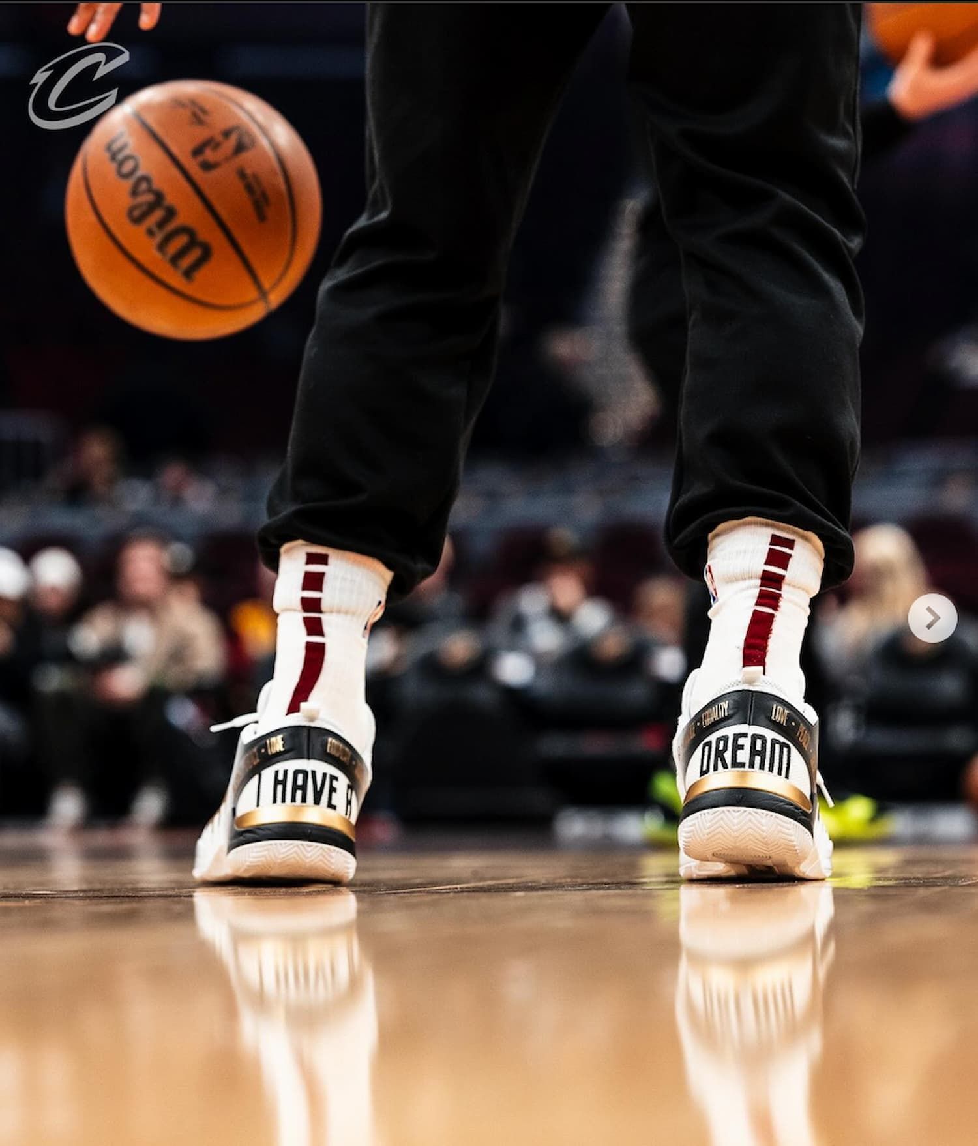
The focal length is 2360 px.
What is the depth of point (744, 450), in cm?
150.6
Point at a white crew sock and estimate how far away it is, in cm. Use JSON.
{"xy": [325, 639], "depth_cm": 158.2}
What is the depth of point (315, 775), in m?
1.516
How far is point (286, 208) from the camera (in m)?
1.920
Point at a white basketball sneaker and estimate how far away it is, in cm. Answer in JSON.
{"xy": [751, 786], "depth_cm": 144.2}
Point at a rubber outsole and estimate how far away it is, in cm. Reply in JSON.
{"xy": [749, 846], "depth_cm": 143.7}
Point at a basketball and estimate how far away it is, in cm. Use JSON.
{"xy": [192, 208], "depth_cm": 188.4}
